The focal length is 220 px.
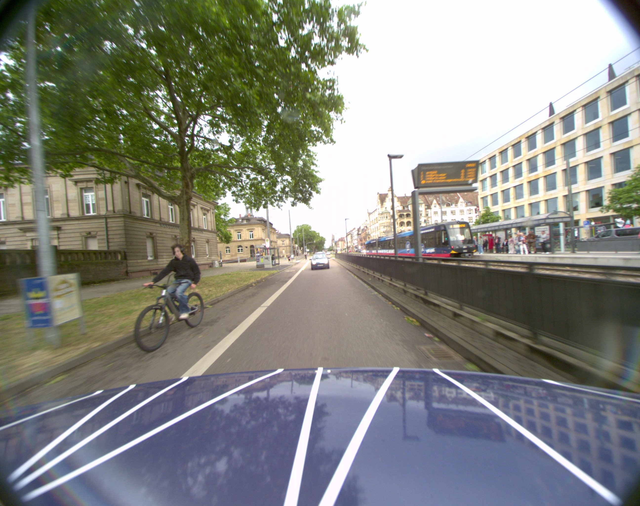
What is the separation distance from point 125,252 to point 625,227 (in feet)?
171

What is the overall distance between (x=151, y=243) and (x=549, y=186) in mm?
54659

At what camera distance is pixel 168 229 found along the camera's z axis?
23.1m

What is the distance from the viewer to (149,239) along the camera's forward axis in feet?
68.3

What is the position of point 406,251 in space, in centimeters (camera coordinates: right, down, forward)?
(1049, -47, 2769)

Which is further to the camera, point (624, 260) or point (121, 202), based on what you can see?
point (121, 202)

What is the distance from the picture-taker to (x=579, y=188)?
30.5 meters

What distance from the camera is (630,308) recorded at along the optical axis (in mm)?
3884

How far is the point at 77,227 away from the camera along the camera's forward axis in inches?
705

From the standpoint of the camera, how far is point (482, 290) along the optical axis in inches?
138

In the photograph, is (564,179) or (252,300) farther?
(564,179)

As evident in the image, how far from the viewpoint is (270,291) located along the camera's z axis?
10.2m

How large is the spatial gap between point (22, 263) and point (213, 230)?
69.2 ft

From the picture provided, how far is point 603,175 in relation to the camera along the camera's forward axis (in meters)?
28.1

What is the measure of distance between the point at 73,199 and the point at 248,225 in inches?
1692

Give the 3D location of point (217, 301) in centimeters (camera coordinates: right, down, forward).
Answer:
(-364, 162, 789)

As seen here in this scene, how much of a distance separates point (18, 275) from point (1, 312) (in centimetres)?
540

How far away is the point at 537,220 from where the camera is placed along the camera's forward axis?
53.3 ft

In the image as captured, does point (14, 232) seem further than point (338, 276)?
Yes

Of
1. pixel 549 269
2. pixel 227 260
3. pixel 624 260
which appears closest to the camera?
pixel 624 260

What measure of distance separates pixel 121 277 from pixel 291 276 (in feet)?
44.1

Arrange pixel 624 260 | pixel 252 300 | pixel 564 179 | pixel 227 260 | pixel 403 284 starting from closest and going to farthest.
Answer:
pixel 403 284 → pixel 252 300 → pixel 624 260 → pixel 564 179 → pixel 227 260

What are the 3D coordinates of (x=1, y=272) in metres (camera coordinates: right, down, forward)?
(-15.60, 0.85, 10.97)
